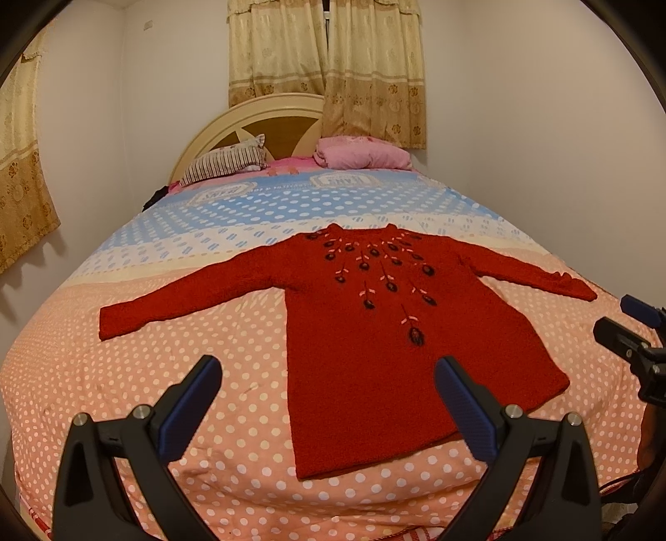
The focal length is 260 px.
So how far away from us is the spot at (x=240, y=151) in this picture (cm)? 146.1cm
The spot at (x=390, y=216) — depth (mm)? 673mm
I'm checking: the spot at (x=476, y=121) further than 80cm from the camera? yes
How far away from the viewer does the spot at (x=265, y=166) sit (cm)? 149.8cm
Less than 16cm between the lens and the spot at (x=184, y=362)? no
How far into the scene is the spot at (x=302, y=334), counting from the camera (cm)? 32.2cm
